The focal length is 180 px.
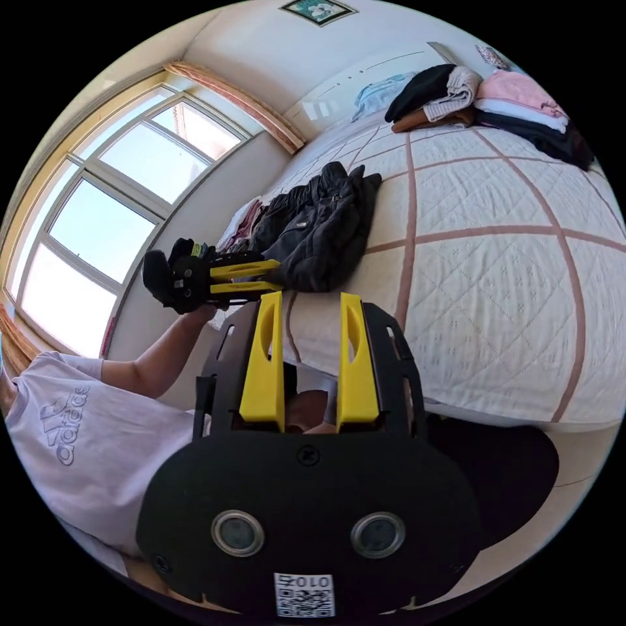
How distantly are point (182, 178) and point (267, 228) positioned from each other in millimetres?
1700

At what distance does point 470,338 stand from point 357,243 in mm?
179

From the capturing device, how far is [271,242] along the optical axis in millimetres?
390

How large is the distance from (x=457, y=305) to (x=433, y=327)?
0.100ft

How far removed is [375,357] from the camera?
0.078m

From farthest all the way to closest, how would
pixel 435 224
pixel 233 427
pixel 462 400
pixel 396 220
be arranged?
pixel 396 220
pixel 435 224
pixel 462 400
pixel 233 427

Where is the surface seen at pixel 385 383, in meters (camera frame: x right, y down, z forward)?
(0.029, 0.026, 0.069)

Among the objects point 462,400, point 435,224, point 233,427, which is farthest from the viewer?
point 435,224

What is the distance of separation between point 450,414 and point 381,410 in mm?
155

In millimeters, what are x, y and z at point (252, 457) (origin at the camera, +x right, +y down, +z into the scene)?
(-18, 41, 43)

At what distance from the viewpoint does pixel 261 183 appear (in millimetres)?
1405

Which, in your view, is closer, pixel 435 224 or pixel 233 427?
pixel 233 427

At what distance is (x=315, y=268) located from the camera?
0.219 m

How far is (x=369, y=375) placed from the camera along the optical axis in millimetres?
72

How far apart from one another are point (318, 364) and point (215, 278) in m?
0.206

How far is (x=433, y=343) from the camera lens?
14.6 centimetres

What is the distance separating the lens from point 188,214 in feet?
3.564

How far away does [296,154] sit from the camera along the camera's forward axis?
153.3 centimetres

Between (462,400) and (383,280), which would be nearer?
(462,400)

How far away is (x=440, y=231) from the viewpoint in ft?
0.540

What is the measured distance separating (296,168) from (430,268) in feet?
4.382

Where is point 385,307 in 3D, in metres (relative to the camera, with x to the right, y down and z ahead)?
(0.078, -0.013, 0.189)

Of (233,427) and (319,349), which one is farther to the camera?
(319,349)
